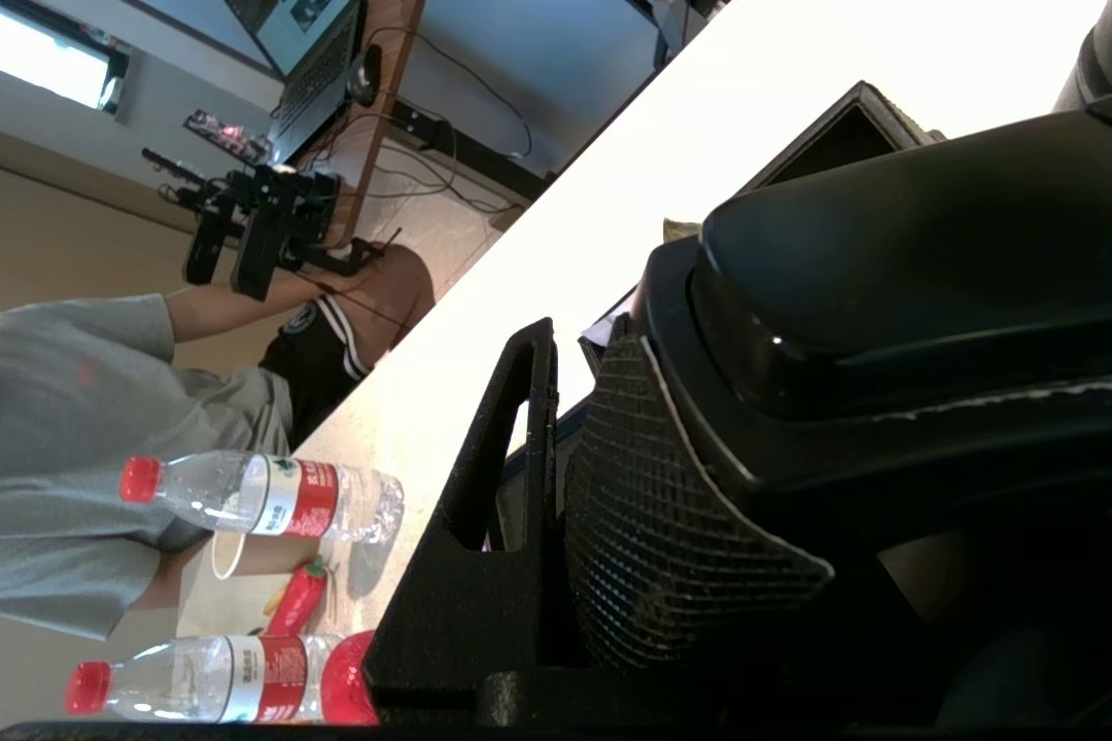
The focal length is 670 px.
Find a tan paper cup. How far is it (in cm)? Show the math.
Location: (244, 554)
Endpoints: (211, 556), (314, 556)
Span in pixels = 314 - 211 = 103 px
True span ≈ 10.0 cm
Depth = focal length * true span / span in pixels = 670 * 10.0 / 103 = 65.0 cm
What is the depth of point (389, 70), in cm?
106.8
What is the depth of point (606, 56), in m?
1.761
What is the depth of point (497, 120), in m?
1.776
